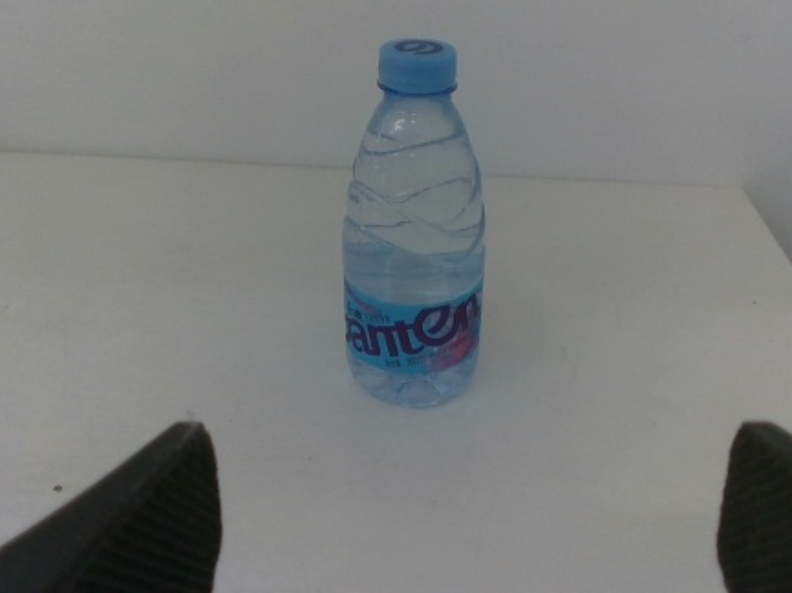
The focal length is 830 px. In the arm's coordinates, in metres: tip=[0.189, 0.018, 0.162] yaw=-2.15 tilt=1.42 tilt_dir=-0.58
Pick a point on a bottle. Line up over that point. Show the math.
Bottle: at (414, 226)
Spot straight below the gripper: below the picture
Gap right in the picture ≈ -0.011 m
Gap up in the picture ≈ 0.219 m
Picture right, in the arm's axes = (cos(yaw), sin(yaw)) = (cos(-2.15), sin(-2.15)) = (-0.547, -0.837)
Picture up, in the arm's axes = (-sin(yaw), cos(yaw)) = (0.837, -0.547)
Move = gap right × picture right + gap up × picture up = -0.011 × (-0.547, -0.837) + 0.219 × (0.837, -0.547) = (0.189, -0.111) m
New position = tip + move = (0.189, 0.018) + (0.189, -0.111) = (0.378, -0.093) m
Distance to move = √(0.189² + (-0.111)²) = 0.219 m
Lined up before the move (within 0.02 m)? 0.219 ≥ 0.02, so no
